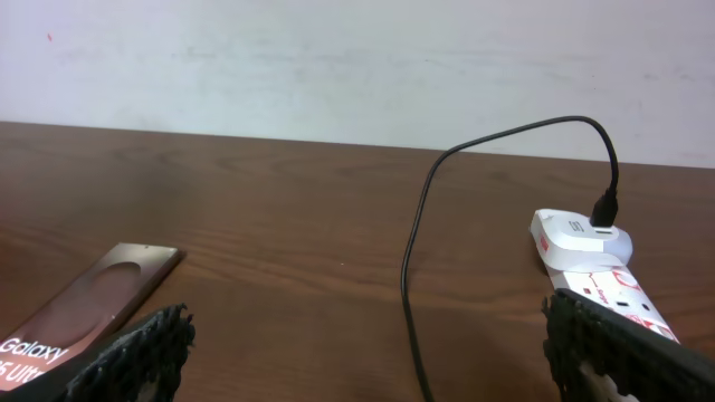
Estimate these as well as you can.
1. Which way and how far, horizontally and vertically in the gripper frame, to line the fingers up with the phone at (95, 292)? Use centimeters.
left: 23.5, down: 14.0
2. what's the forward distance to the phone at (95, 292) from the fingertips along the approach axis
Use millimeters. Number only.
187
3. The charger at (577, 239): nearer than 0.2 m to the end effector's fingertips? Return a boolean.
False
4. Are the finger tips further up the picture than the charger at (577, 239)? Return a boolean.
False
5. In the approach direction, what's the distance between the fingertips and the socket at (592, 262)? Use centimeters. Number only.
18.5
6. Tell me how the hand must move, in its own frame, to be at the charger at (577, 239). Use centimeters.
right: 18.7, down: 8.6, forward: 19.2
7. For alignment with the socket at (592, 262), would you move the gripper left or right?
right
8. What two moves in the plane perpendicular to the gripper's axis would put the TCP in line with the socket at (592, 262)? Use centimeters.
right: 20.1, down: 10.5
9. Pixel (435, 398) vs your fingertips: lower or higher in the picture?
Lower
